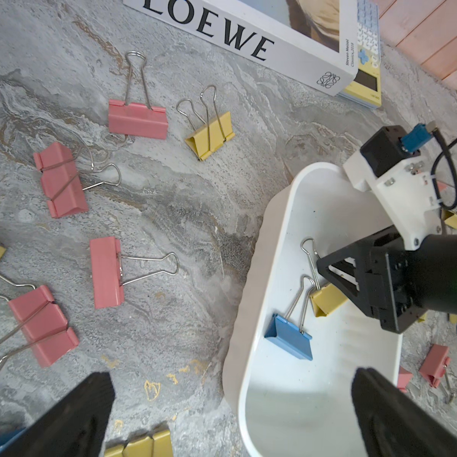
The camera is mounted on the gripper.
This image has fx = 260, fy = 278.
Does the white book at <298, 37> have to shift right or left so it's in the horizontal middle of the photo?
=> Left
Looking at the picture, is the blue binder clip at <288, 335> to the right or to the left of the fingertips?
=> Right
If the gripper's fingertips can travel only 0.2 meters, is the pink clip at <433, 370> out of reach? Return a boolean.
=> True
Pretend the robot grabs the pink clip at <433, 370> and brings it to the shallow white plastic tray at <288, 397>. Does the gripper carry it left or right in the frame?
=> Left
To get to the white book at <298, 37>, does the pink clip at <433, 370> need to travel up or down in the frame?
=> Up
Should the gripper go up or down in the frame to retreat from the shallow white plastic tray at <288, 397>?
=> Up
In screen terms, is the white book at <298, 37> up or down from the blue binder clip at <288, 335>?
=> Up
